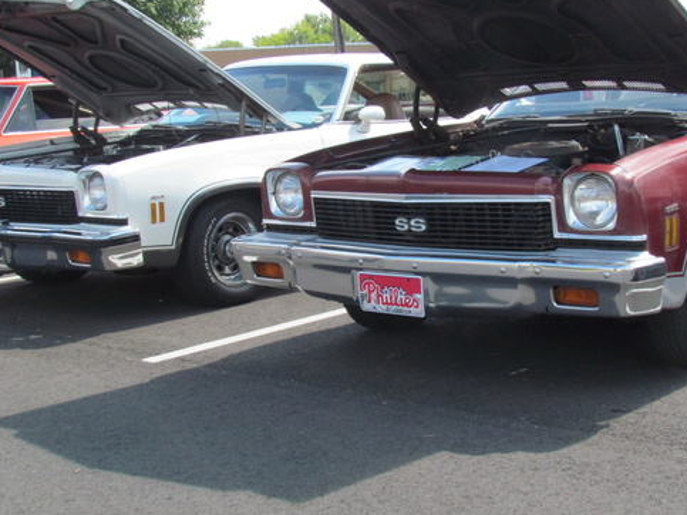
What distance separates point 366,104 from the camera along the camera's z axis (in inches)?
298

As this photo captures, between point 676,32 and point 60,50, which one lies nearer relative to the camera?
point 676,32

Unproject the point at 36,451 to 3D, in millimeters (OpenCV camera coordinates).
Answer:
(-1244, 788, 4193)

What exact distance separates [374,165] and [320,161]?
14.4 inches

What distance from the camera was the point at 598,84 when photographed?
553 cm

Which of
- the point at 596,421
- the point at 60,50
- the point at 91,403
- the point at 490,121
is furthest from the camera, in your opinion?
the point at 60,50

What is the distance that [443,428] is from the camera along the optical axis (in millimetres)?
4122

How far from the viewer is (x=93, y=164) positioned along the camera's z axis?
625 cm

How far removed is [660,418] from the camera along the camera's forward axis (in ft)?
13.2

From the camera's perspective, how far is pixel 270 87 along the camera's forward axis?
7.68 metres

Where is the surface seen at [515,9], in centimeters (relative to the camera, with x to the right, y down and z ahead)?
(86, -124, 500)

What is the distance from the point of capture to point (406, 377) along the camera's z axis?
490 cm

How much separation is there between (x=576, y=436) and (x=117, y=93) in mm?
4715

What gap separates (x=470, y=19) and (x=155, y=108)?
3.23 meters

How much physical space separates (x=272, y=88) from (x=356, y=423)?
3962mm

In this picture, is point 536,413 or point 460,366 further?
point 460,366

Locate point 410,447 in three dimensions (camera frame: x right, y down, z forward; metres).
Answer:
(0.26, 0.74, 3.94)

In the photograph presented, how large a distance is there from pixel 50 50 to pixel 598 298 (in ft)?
15.2

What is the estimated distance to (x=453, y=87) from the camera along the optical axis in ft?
19.6

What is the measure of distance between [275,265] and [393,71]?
3.23 metres

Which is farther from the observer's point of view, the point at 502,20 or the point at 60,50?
the point at 60,50

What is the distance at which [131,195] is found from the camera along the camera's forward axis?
5999mm

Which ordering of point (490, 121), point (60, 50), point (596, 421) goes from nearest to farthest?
point (596, 421)
point (490, 121)
point (60, 50)
